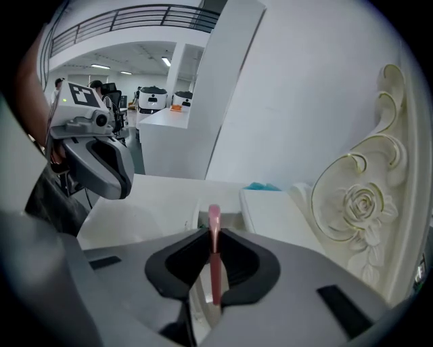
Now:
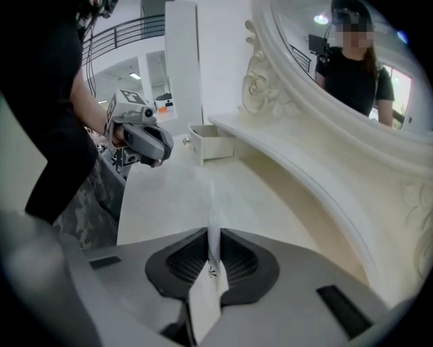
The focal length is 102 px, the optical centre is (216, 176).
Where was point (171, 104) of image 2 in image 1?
[188, 104]
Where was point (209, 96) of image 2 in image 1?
[237, 120]
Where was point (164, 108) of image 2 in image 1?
[178, 107]
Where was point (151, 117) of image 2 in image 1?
moved
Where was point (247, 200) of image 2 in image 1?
out of view
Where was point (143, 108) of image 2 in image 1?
moved
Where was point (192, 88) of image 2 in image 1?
[219, 99]
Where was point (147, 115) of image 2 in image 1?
moved
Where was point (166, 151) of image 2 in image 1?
moved
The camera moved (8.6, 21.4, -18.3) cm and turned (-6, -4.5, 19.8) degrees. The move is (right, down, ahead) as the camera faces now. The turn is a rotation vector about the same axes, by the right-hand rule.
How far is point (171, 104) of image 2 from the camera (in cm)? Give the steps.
In image 1: (188, 104)
Lens distortion: too large to triangulate
Estimated depth ≈ 173.4 cm
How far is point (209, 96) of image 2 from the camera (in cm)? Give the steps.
In image 1: (237, 120)
Lens distortion: too large to triangulate
Estimated depth ≈ 65.2 cm
